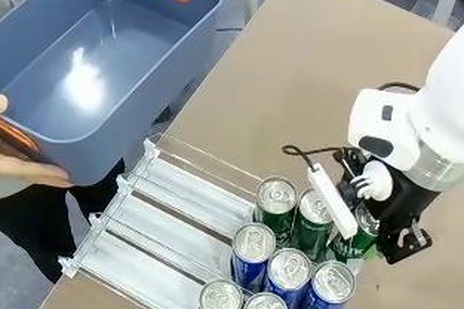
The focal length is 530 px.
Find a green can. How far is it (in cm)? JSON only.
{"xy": [276, 202], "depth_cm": 64.1}
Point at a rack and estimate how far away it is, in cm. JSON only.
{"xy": [157, 244], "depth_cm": 77.7}
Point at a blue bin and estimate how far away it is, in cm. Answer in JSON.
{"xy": [108, 40], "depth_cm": 65.9}
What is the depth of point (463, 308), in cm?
71.3
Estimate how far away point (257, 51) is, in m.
0.92
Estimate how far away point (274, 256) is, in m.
0.61
